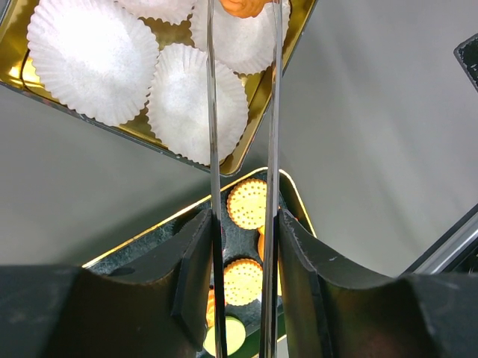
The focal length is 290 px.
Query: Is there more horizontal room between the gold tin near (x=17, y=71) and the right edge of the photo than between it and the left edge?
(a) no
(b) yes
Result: (b) yes
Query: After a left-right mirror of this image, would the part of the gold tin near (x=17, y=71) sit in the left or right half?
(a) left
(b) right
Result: (b) right
